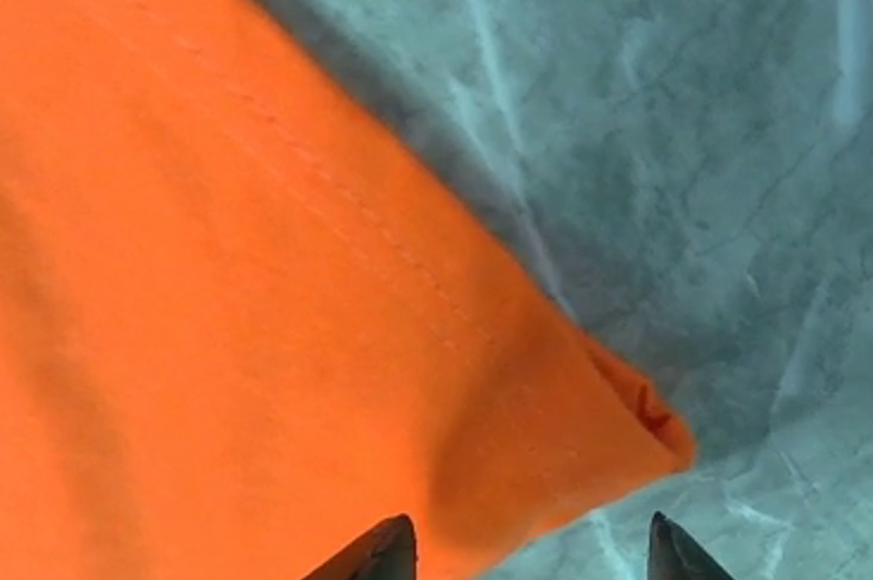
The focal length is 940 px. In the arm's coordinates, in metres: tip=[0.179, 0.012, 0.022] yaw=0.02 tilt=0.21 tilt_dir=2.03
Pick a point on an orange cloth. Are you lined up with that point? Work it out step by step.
Orange cloth: at (143, 324)
Going straight down, the gripper lands at: (537, 488)
Offset right in the image ≈ -0.061 m
Offset up in the image ≈ 0.030 m
Image right, in the arm's axes = (cos(yaw), sin(yaw)) = (cos(0.02), sin(0.02)) = (1.000, 0.020)
Image up, in the arm's axes = (-sin(yaw), cos(yaw)) = (-0.020, 1.000)
Move = offset right × image right + offset up × image up = -0.061 × (1.000, 0.020) + 0.030 × (-0.020, 1.000) = (-0.062, 0.029) m
Target = tip + move = (0.179, 0.012) + (-0.062, 0.029) = (0.117, 0.041) m
Distance to move = √((-0.062)² + 0.029²) = 0.068 m
Lined up (within 0.02 m)? 0.068 ≥ 0.02, so no
